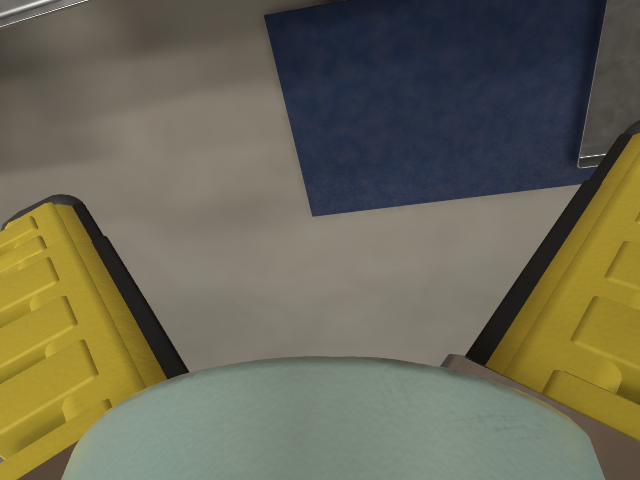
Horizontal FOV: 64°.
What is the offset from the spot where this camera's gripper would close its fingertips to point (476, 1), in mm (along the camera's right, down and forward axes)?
(372, -569, 1105)

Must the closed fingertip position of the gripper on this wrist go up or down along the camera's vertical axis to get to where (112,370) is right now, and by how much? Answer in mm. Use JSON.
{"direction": "down", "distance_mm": 25}

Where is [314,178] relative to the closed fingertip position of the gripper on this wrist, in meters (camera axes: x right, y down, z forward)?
(-0.022, -0.185, 1.459)

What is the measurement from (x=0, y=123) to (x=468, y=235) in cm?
150.2

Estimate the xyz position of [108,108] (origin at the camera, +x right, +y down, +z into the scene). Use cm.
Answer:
(-60.6, -37.7, 145.4)

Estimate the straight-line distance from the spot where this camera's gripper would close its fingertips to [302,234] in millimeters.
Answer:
1632

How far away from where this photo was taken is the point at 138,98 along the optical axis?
4.695 feet

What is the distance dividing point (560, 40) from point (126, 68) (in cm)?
113.4

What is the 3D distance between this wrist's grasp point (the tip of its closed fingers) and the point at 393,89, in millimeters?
1336

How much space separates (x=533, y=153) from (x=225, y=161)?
922 mm

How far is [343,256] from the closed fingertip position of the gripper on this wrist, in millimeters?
1696

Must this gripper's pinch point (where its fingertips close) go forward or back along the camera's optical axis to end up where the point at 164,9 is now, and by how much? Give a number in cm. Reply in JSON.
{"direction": "forward", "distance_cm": 115.2}

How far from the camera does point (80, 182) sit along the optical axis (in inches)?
64.18

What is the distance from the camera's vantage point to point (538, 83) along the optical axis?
135.4cm

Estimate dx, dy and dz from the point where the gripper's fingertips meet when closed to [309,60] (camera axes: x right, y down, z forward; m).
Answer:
(-0.032, -0.465, 1.213)

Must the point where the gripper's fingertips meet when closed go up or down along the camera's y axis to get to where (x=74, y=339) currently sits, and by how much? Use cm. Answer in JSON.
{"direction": "down", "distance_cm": 2.2}

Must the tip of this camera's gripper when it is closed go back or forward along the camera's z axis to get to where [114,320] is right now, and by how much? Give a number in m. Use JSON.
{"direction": "back", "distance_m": 0.037}

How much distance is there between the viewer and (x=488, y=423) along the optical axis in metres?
0.044

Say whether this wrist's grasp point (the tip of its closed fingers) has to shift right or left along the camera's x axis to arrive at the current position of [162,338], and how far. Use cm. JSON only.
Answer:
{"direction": "left", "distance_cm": 2.9}

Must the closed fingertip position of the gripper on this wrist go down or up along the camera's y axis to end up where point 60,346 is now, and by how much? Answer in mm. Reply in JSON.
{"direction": "down", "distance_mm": 22}
